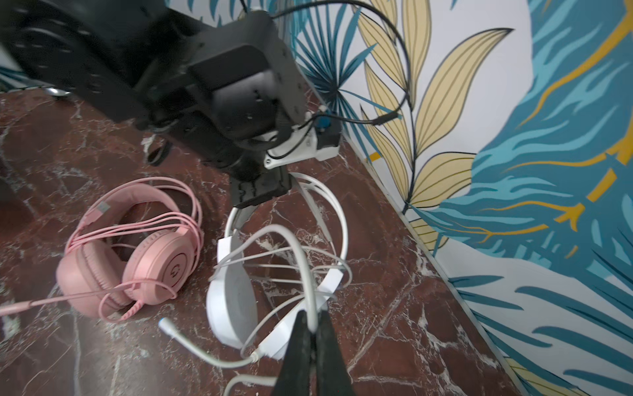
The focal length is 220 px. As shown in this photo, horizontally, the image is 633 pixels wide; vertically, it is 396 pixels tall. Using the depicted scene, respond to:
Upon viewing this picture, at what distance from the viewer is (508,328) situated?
42.6cm

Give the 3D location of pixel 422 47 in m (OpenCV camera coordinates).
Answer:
(0.200, -0.244, 0.397)

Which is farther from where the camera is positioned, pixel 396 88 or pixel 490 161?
pixel 396 88

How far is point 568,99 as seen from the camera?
27.0cm

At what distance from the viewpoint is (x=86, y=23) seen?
0.391 feet

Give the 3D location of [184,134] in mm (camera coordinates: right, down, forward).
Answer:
(-106, -46, 186)

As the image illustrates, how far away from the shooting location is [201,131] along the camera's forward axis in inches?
7.54

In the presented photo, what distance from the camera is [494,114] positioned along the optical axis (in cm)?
33.9

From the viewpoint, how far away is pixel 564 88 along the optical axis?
27.1cm

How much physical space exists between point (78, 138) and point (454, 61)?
74.3 centimetres

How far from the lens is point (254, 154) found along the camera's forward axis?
241 mm

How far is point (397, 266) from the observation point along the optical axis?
1.558 ft

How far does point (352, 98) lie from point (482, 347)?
0.58 m

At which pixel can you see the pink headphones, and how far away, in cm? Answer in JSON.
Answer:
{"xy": [136, 263], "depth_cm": 30.0}

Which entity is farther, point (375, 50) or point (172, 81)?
point (375, 50)

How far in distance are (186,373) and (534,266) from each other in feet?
1.85

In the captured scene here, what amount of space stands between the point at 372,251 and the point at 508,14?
0.41 meters

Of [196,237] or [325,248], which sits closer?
[196,237]
